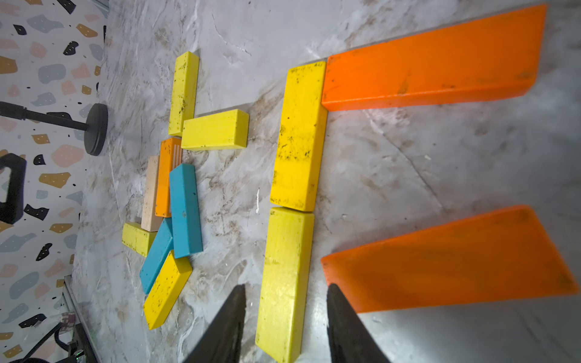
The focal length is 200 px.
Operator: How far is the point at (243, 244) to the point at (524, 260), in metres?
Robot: The real-world distance between the point at (243, 244) and the point at (524, 260) is approximately 0.161 metres.
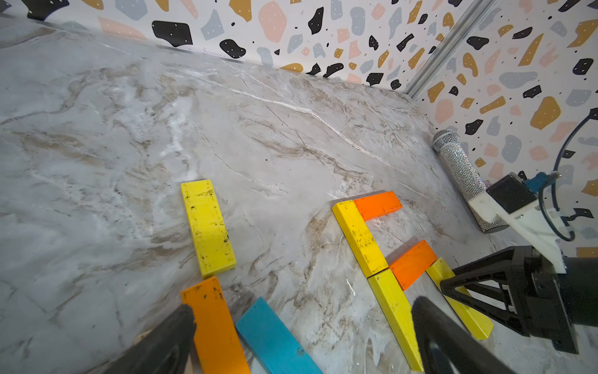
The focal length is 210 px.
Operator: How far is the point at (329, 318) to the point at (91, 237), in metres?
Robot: The real-world distance between the point at (329, 318) and the point at (91, 237) is approximately 0.220 metres.
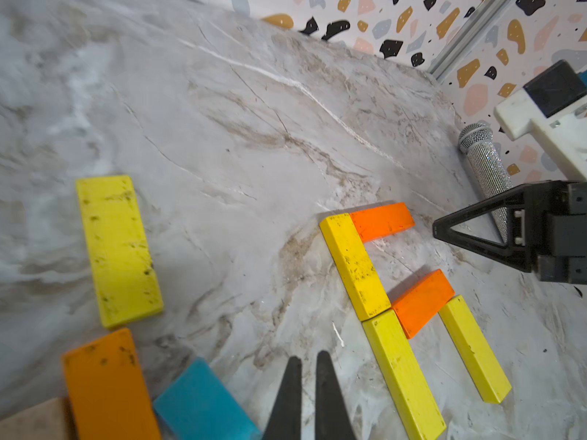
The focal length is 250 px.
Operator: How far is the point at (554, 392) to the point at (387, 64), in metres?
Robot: The real-world distance between the point at (554, 392) and the point at (387, 64) is approximately 0.534 metres.
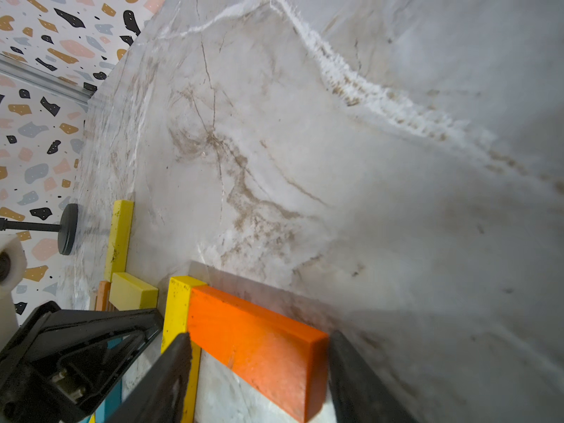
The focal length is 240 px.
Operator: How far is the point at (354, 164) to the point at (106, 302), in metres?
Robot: The real-world distance between the point at (354, 164) and the point at (106, 302) is approximately 0.306 metres.
